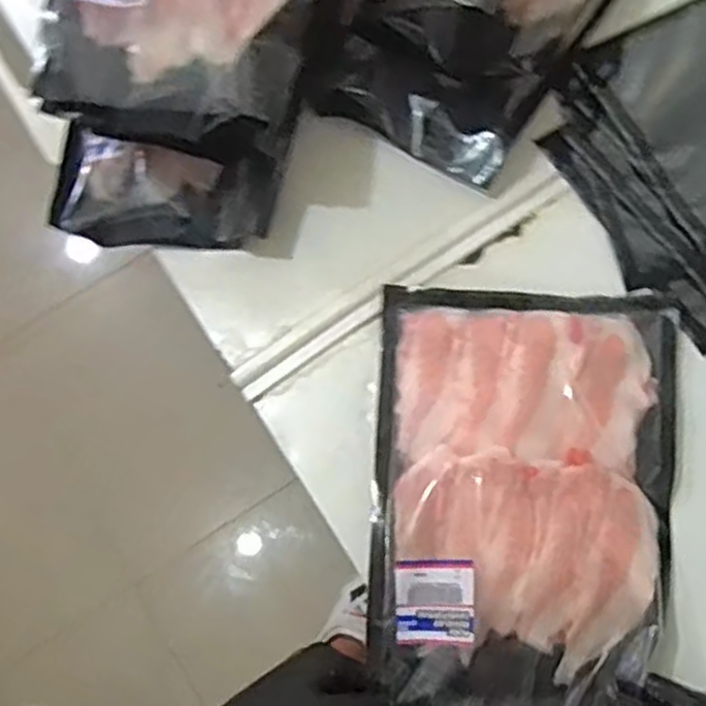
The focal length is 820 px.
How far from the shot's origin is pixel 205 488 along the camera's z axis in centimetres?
173.3

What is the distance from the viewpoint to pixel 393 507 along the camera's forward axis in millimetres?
528

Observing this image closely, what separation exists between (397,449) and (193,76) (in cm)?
29.0

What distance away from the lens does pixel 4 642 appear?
1660 mm

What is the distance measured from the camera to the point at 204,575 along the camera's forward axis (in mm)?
1662

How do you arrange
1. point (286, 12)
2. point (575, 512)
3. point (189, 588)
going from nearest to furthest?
1. point (575, 512)
2. point (286, 12)
3. point (189, 588)

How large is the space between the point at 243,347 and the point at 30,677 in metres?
1.328

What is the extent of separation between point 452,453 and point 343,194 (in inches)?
8.47

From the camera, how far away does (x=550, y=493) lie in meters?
0.508

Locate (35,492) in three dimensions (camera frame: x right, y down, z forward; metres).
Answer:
(-0.672, 0.301, 1.765)

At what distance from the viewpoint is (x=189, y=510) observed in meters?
1.724

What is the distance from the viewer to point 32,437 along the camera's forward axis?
5.927 feet

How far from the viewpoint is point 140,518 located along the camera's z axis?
1737 millimetres

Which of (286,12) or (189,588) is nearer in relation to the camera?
(286,12)

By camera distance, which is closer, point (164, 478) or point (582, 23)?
point (582, 23)

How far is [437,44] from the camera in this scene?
1.962 feet

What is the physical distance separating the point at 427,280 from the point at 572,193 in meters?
0.124

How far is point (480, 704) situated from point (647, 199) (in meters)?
0.364

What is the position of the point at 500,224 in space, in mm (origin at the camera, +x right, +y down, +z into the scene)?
(106, -91, 592)

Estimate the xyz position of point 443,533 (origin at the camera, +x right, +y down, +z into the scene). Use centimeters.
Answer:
(5.8, 11.5, 51.5)

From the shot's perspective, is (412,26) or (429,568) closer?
(429,568)

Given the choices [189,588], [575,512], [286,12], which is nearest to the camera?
[575,512]

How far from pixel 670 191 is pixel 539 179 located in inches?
3.67
